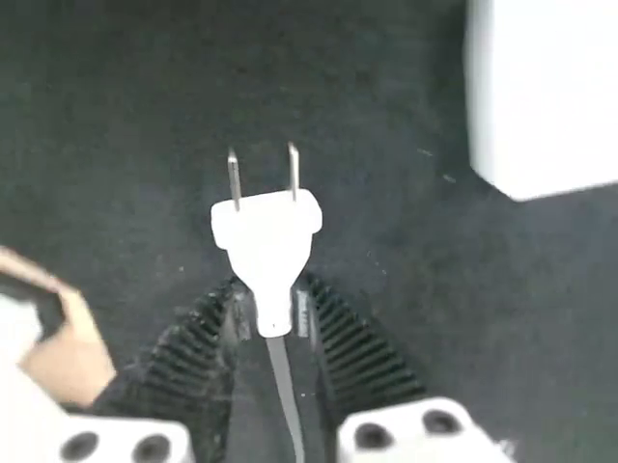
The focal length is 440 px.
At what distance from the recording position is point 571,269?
140 mm

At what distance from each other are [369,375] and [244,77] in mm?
76

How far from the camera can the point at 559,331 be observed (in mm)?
152

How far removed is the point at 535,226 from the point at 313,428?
106 millimetres

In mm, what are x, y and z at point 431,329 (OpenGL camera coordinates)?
(43, -35, -148)

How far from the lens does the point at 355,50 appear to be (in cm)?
10.7

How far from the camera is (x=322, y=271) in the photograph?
0.135m

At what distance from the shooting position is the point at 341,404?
0.272ft

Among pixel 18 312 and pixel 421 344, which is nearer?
pixel 18 312

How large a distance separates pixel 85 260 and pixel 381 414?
3.78 inches

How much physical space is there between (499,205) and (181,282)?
3.86 inches

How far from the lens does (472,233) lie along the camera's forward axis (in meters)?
0.133

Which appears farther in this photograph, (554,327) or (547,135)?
(554,327)

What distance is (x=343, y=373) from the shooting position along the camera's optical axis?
3.57 inches

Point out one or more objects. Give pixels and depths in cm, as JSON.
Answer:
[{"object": "white outlet block", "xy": [540, 96], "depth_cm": 9.8}, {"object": "white two-prong plug", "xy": [266, 226], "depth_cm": 11.1}]

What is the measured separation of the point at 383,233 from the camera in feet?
0.430

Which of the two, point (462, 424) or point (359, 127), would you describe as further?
point (359, 127)

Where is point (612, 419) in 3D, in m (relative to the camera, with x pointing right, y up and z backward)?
(0.125, -0.079, -0.176)
